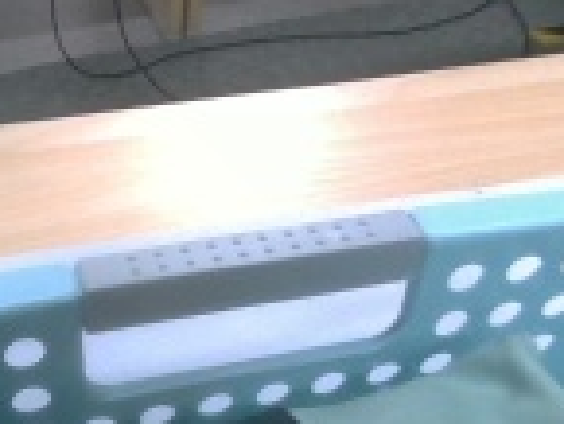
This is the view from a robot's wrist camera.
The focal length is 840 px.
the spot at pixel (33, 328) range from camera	17cm
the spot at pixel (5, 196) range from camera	33cm
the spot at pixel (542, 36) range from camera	174cm
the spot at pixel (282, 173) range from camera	37cm
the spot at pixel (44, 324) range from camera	17cm
